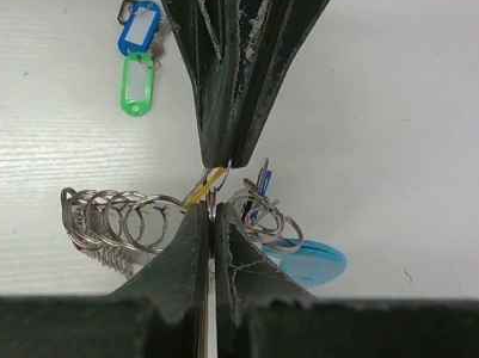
If the camera panned left, would the glossy green plastic tag located at [136, 103]'s distance from the centre of the view grow?
A: no
B: yes
Answer:
A
Which half of the picture would contain the blue tag located at [139, 32], left or right, after a flip that keeps the left and right edges where they are?
A: right
B: left
Answer:
B
